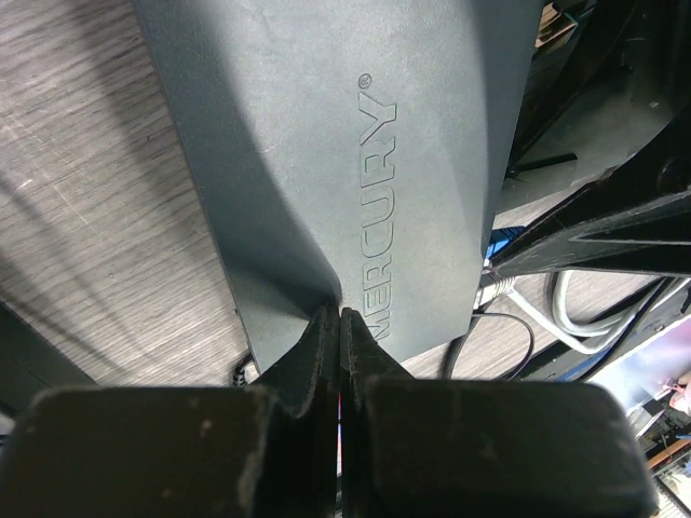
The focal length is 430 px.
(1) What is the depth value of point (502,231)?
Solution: 0.183 m
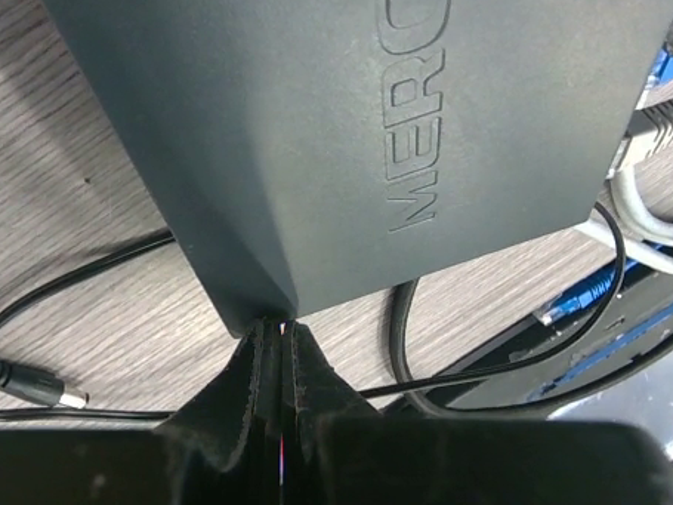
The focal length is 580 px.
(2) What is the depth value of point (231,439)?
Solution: 0.072 m
